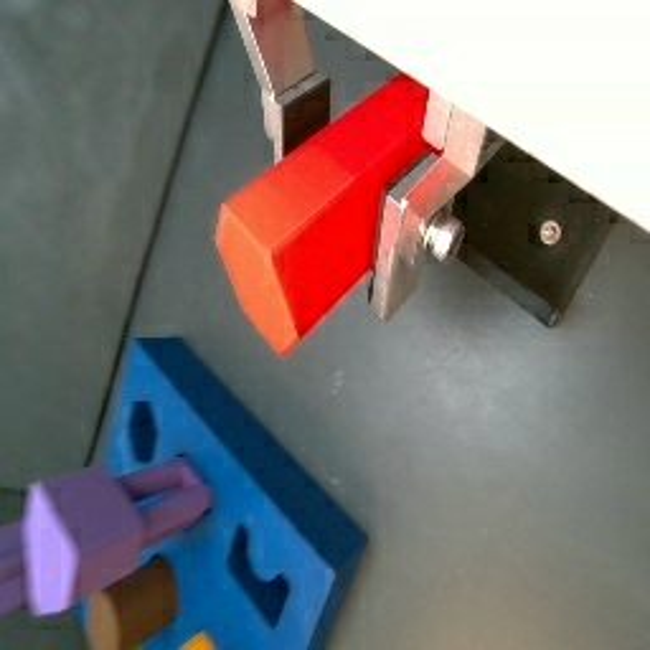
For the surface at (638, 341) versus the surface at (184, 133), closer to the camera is the surface at (638, 341).
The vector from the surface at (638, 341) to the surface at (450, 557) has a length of 13.9 cm.
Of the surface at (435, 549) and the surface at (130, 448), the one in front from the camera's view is the surface at (435, 549).
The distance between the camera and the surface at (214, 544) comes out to 29.1 cm.
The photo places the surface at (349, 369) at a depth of 28.8 cm.
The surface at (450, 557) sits 24.9 cm from the camera.
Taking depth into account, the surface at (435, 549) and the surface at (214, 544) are 15.6 cm apart.
